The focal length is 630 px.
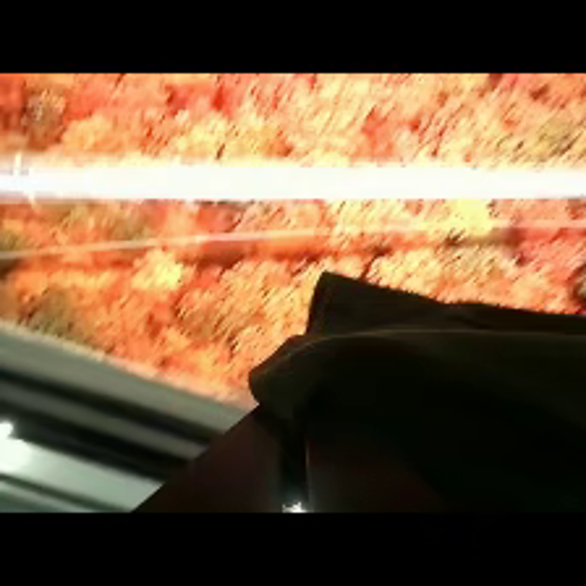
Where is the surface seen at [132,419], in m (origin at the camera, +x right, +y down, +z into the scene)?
(-0.085, 0.070, 0.379)

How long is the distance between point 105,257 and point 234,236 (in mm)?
77

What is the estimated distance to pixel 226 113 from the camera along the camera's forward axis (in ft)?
1.16

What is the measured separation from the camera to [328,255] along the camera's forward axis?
1.170ft

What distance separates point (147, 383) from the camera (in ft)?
1.23

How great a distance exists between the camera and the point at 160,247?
1.196 feet

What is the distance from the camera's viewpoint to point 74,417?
15.05 inches

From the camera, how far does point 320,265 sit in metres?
0.36

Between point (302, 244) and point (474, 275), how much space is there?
0.10 m

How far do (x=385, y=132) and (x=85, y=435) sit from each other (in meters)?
0.25

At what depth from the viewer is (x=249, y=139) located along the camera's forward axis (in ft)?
1.16

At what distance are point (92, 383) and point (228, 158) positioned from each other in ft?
0.51

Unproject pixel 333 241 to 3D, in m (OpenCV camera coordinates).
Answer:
(0.034, -0.035, 0.356)

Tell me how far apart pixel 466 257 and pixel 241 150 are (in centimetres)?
14.0

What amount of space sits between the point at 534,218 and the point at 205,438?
0.23 metres

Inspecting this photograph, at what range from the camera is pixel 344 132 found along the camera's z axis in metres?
0.35

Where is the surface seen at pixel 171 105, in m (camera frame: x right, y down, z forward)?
(-0.058, -0.112, 0.356)

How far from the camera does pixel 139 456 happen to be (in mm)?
382
